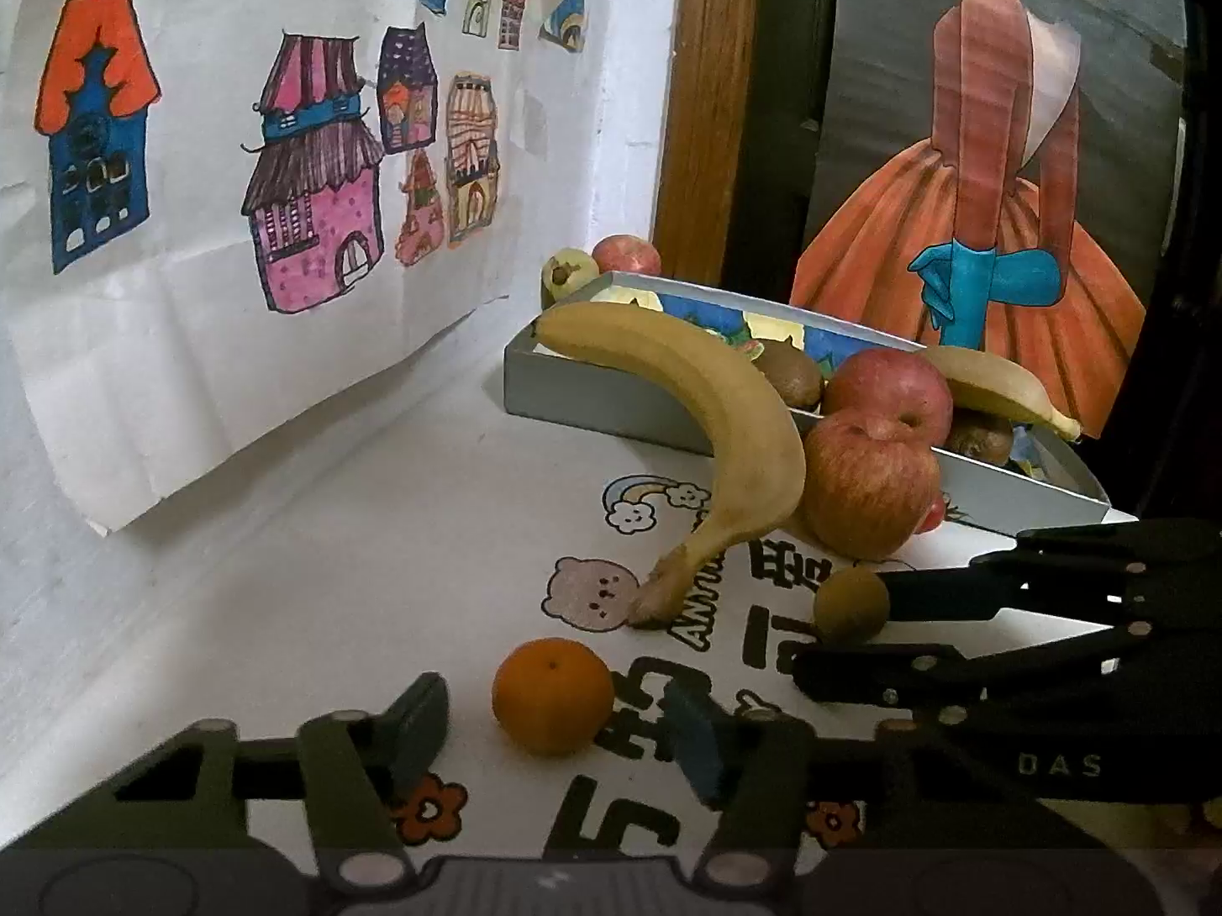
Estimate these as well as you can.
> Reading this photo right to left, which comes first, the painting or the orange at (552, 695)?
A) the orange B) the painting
B
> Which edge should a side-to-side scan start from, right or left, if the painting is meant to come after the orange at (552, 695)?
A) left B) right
A
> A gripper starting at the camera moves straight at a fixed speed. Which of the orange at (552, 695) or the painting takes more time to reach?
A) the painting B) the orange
A
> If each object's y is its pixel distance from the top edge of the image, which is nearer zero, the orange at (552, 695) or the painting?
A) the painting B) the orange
A
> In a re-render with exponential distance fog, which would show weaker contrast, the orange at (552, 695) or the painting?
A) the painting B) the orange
A
